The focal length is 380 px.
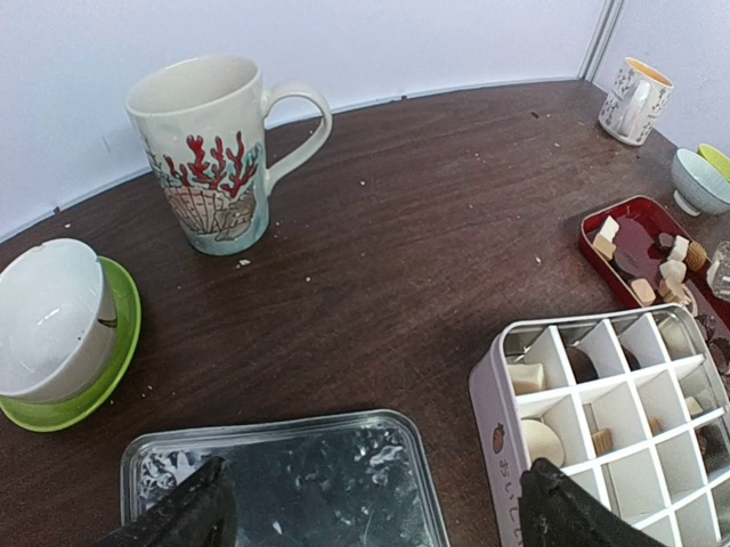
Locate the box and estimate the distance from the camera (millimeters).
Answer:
(493,422), 210 millimeters

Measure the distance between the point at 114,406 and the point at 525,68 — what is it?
74.8 cm

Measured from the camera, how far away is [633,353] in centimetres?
24.6

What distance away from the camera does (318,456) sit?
0.212m

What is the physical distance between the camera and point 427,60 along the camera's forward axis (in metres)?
0.480

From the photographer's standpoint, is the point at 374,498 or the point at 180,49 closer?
the point at 374,498

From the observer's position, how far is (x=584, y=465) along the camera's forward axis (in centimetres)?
17.2

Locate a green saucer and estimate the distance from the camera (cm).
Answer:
(123, 331), 23.0 cm

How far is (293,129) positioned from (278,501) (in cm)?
37.8

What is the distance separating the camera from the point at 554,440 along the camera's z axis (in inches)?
7.88

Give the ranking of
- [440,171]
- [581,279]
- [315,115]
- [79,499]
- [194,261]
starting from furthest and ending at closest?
[315,115]
[440,171]
[581,279]
[194,261]
[79,499]

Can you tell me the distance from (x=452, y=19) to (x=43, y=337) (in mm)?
589

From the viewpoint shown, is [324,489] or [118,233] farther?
[118,233]

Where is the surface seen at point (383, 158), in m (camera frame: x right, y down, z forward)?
(0.009, -0.131, 0.386)

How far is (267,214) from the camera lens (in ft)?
1.012

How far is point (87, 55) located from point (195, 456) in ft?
1.212

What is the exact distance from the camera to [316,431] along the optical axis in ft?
0.722

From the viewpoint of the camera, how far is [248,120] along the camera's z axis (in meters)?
0.215

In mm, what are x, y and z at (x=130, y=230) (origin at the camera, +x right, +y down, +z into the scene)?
(-228, -50, 307)

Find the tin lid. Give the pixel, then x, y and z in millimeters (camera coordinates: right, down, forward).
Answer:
(297, 479), at (-46, 115, 203)
